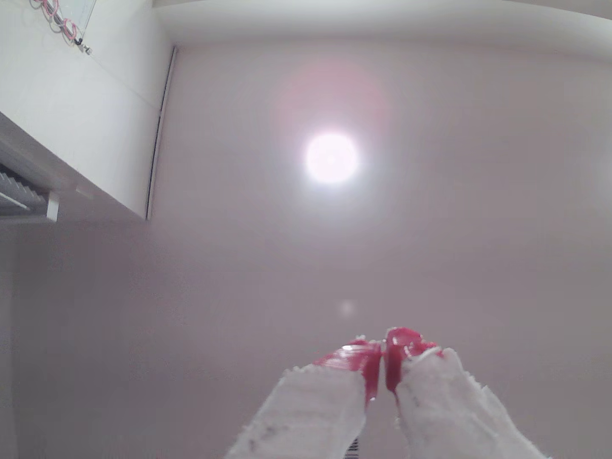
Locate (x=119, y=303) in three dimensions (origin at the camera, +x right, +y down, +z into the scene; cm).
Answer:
(-41.9, 16.3, 109.4)

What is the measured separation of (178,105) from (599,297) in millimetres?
1034

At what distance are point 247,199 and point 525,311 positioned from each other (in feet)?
2.027

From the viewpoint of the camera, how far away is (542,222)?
994mm

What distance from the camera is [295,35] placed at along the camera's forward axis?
113.6 cm

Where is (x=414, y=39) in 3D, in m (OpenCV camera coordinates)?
(0.243, -0.439, 1.115)

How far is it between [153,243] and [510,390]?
2.656ft

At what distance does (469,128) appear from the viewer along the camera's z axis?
3.480 ft

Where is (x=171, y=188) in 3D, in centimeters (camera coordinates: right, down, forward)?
(-29.8, -9.3, 112.9)

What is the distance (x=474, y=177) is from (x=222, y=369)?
0.650 meters

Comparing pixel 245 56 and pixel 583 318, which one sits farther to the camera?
pixel 245 56

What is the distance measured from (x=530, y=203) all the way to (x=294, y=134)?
1.705 ft

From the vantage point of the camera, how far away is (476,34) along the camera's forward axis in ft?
3.471

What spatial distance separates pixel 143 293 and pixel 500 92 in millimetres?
902

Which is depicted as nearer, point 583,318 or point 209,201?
point 583,318

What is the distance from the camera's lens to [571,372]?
3.002 feet

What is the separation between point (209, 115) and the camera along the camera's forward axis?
1.152 metres

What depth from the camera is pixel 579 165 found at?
1.009m

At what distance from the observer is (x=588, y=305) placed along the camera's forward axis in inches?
37.09

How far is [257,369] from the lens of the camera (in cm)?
101.7

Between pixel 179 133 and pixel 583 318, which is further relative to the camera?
pixel 179 133
